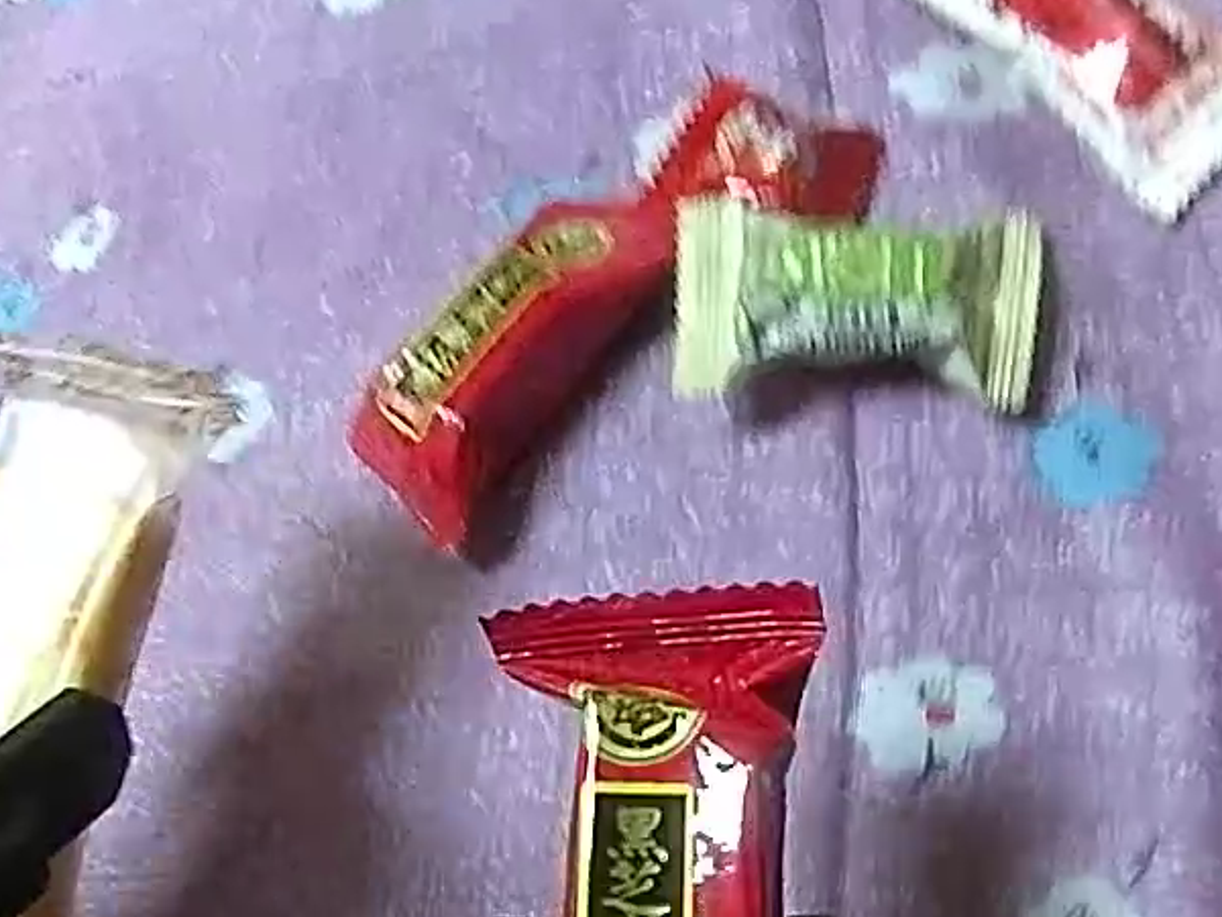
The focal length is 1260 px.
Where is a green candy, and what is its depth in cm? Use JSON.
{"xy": [858, 296], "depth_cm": 17.7}
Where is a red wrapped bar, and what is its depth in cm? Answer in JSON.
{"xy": [508, 335], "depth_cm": 19.6}
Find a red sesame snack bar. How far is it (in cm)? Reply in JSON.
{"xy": [673, 865], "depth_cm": 11.6}
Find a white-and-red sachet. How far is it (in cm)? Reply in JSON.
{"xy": [1102, 64], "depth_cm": 19.0}
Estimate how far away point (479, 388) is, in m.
0.194
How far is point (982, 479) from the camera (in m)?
0.182
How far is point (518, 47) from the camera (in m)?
0.244
